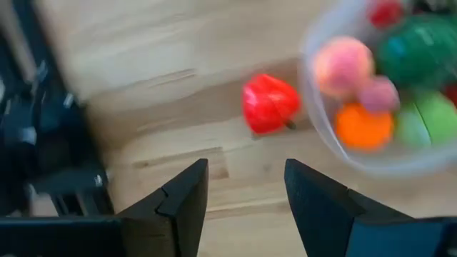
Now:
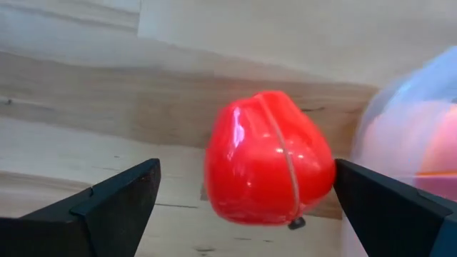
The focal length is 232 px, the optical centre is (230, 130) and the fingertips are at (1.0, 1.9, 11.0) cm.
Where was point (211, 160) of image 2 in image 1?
[244, 112]
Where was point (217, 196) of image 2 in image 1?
[250, 125]
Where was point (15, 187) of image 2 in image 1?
[171, 162]
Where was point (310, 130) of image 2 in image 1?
[279, 87]
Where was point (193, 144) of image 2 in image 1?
[239, 114]
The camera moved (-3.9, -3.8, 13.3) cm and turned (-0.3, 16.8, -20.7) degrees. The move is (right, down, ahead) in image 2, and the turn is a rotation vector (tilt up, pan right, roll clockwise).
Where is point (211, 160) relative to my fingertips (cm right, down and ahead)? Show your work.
Same point in image 1: (244, 112)
Lens distortion: small
Corrected for the turn = (244, 112) rotated by (0.3, -16.8, 20.7) degrees = (182, 104)
Disparity in y = 104 - 160 = -56 px
Pixels from centre = 104 - 130 = -26 px
Depth = (focal length × move down - pixels from centre × move ahead) / disparity = (232 × (-3.8) - (-26) × 13.3) / (-56) = (-881.6 - (-345.8)) / (-56) = -535.8 / (-56) = 9.6 cm
Right of the camera = (x - centre x) × depth / focal length = (211 - 230) × 9.6 / 232 = -0.8 cm
Down from the camera = (y - centre y) × depth / focal length = (160 - 130) × 9.6 / 232 = 1.2 cm
From the fingertips = (right, down, depth) - fingertips = (-0.8, 1.2, 9.6) - (1.0, 1.9, 11.0) = (-1.8, -0.7, -1.4) cm
Between the fingers? maybe
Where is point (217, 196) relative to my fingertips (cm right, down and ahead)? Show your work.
Same point in image 1: (250, 125)
Lens distortion: small
Corrected for the turn = (250, 125) rotated by (0.3, -16.8, 20.7) degrees = (183, 119)
Disparity in y = 119 - 196 = -77 px
Pixels from centre = 119 - 130 = -11 px
Depth = (focal length × move down - pixels from centre × move ahead) / disparity = (232 × (-3.8) - (-11) × 13.3) / (-77) = (-881.6 - (-146.3)) / (-77) = -735.3 / (-77) = 9.5 cm
Right of the camera = (x - centre x) × depth / focal length = (217 - 230) × 9.5 / 232 = -0.5 cm
Down from the camera = (y - centre y) × depth / focal length = (196 - 130) × 9.5 / 232 = 2.7 cm
From the fingertips = (right, down, depth) - fingertips = (-0.5, 2.7, 9.5) - (1.0, 1.9, 11.0) = (-1.5, 0.8, -1.5) cm
Between the fingers? yes
